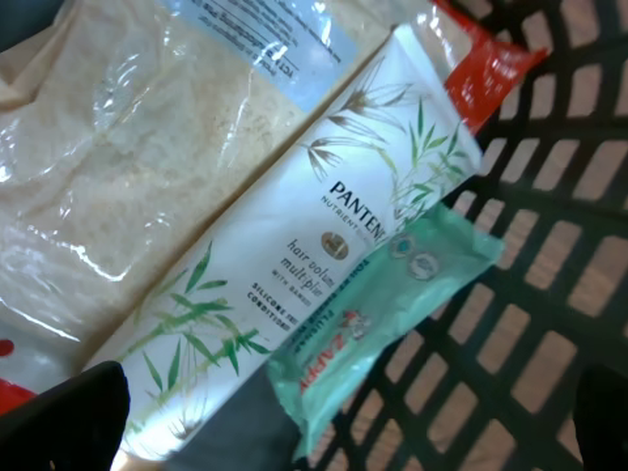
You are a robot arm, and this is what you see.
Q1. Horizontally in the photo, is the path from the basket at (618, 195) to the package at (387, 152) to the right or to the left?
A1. left

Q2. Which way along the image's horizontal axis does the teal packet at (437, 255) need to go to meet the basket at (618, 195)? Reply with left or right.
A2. right

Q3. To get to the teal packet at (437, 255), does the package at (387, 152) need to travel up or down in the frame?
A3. down

